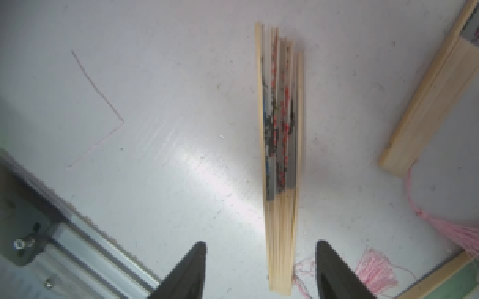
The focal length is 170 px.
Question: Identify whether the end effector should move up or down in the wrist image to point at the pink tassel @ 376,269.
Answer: down

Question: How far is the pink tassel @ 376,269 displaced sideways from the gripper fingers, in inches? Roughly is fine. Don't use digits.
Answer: five inches right

